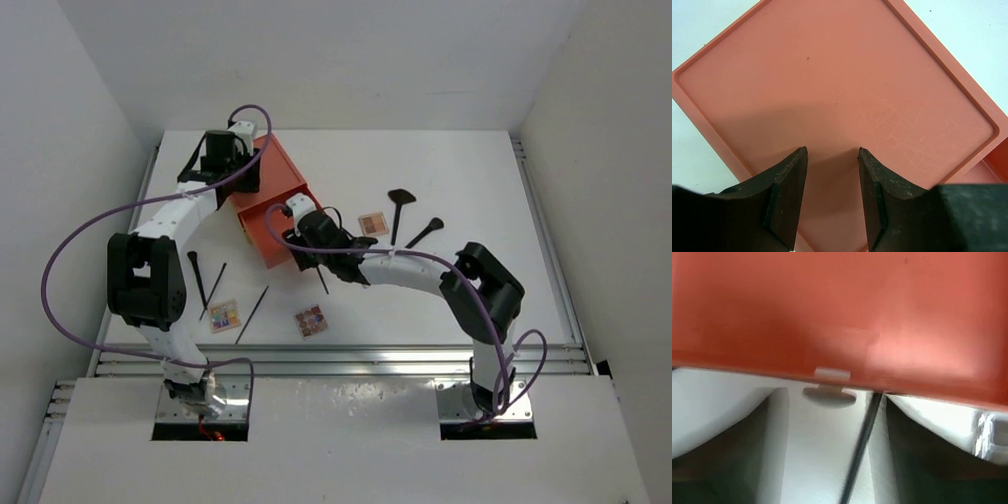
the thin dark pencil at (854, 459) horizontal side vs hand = Right.
